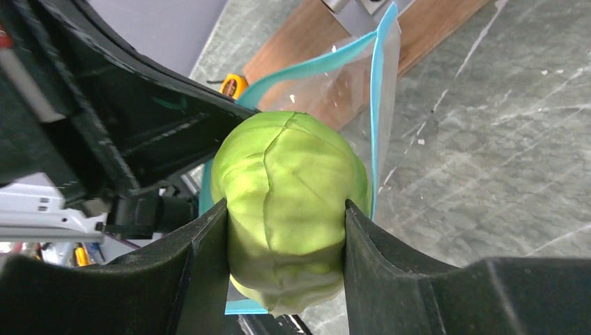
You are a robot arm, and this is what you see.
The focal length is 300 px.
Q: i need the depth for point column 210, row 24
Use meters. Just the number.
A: 0.686
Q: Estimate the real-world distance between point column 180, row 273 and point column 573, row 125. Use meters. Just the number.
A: 0.321
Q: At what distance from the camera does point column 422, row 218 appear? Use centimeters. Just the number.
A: 31.0
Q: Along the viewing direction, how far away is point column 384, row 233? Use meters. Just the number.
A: 0.097
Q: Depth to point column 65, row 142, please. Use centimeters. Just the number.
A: 13.1
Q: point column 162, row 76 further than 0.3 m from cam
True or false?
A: false
